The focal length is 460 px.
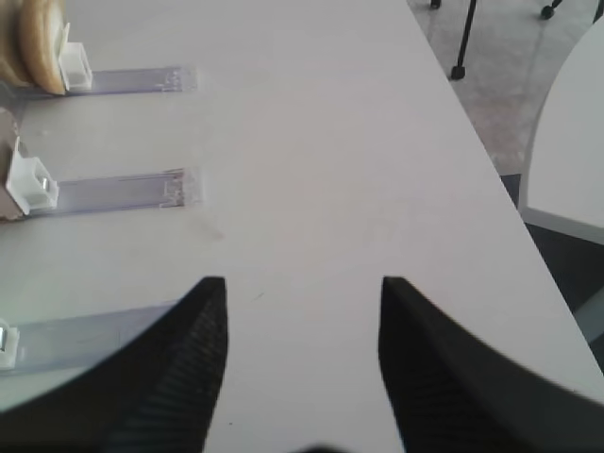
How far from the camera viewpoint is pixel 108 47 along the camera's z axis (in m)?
0.51

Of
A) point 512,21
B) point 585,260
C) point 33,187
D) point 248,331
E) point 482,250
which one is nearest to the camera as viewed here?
point 248,331

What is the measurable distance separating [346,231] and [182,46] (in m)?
0.30

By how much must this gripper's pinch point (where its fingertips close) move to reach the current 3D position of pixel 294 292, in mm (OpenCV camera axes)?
(-7, 36, 229)

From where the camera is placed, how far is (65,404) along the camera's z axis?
0.209 feet

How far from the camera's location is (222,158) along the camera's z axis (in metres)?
0.43

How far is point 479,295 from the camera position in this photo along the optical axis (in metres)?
0.36

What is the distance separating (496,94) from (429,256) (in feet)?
5.27

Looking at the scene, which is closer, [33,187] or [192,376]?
[192,376]

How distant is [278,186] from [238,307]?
12.1cm

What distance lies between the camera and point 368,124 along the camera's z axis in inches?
18.45

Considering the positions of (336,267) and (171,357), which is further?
(336,267)

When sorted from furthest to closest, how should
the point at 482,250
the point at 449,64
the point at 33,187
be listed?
the point at 449,64, the point at 482,250, the point at 33,187

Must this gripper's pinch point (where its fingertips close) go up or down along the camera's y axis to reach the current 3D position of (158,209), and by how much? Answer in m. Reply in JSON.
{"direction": "up", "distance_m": 0.027}

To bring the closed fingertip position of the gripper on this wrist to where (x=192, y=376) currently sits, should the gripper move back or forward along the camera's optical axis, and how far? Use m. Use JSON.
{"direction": "back", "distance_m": 0.034}

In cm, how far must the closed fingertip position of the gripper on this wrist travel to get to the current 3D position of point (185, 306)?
3.5

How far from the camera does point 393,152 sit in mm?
448

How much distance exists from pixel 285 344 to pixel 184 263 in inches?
4.01

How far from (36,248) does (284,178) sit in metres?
0.21

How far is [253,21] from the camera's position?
56.6 centimetres

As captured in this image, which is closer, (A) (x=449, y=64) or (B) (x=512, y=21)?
(A) (x=449, y=64)

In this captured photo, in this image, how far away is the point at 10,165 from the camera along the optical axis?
0.34 metres

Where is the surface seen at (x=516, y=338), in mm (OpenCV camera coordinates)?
(157, 93, 343)

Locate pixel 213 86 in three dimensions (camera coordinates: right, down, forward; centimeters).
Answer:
(-9.6, -13.3, 48.7)

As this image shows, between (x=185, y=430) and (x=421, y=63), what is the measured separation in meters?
0.52

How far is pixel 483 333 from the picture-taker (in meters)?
0.34

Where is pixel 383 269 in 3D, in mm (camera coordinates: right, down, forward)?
(63, 46, 369)
